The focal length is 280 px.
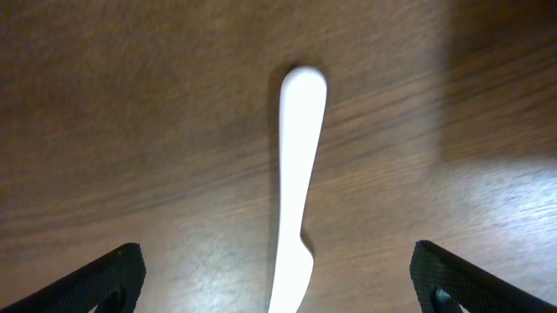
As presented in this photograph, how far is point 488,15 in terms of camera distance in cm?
12.6

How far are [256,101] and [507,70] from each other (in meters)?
0.121

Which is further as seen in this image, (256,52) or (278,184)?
(278,184)

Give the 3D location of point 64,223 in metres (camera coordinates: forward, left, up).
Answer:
(0.180, 0.138, -0.043)

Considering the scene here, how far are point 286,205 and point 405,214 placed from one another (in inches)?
2.64

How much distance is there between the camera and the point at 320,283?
0.587 ft

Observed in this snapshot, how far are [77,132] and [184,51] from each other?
8.0 centimetres

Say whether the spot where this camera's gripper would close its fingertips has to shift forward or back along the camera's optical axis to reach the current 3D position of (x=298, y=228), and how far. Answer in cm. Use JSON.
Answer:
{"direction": "forward", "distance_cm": 7.0}

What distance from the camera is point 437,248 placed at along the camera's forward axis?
84 millimetres

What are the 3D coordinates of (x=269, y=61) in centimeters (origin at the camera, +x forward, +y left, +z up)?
(14.0, 0.5, 4.8)

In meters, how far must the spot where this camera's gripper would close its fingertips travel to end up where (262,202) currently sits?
0.070

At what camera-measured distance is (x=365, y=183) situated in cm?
15.6

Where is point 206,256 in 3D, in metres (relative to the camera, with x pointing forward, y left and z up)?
(0.179, 0.046, -0.063)

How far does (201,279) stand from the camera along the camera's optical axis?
185 mm

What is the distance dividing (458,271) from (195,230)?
0.142 meters

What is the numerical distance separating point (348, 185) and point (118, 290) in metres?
0.116

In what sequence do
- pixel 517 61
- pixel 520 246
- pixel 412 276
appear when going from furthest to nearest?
pixel 520 246, pixel 517 61, pixel 412 276

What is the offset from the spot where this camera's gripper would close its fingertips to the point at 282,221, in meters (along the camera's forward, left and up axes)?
(0.070, -0.003, -0.004)

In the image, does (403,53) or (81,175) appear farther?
(81,175)

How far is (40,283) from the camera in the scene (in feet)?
0.649

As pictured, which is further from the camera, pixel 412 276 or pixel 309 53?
pixel 309 53

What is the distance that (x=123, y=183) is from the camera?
0.167 metres

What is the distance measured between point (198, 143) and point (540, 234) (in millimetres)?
197

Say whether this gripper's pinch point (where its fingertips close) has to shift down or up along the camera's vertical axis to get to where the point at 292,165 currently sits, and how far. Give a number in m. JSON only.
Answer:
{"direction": "up", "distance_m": 0.029}

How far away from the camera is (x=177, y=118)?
153mm

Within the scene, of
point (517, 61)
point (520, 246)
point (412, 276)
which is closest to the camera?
point (412, 276)

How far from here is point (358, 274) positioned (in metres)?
0.174
